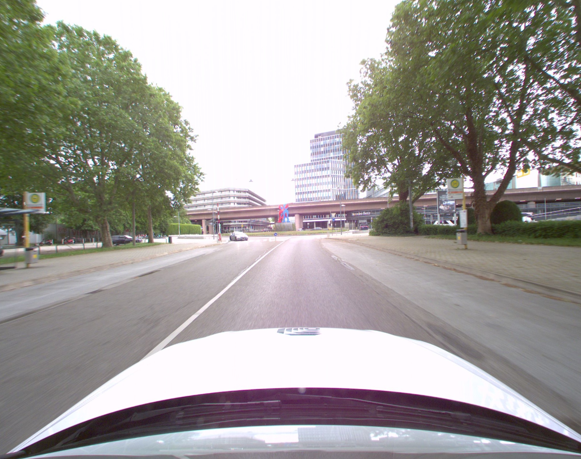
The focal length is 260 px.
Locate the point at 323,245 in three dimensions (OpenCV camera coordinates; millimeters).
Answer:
(2947, 1404, 23261)

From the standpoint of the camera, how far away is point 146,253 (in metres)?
19.1

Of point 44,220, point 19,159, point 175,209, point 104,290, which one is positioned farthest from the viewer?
point 44,220

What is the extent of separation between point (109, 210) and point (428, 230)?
33658 mm

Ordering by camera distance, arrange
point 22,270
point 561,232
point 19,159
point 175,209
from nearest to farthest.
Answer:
point 22,270
point 561,232
point 19,159
point 175,209

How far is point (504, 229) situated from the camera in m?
18.2

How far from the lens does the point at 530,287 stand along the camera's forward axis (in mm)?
5668

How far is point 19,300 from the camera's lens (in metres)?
7.01

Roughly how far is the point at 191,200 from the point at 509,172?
116ft

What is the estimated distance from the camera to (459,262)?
29.0 feet

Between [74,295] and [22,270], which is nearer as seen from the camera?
[74,295]

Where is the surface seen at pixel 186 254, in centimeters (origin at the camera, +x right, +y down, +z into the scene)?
(-790, 186, 2026)

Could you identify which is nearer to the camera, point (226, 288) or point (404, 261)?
point (226, 288)

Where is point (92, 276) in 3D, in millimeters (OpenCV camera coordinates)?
(-8023, 1866, 10848)

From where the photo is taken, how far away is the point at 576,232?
1354cm

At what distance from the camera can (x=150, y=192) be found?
27.1 meters

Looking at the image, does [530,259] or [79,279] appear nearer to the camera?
[530,259]

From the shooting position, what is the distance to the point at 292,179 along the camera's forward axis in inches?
1201

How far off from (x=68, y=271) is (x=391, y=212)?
32.2m

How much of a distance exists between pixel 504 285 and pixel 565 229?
42.1ft

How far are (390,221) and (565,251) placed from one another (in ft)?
75.8

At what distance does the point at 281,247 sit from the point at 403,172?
12205 mm

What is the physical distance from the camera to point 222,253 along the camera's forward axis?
19.1m
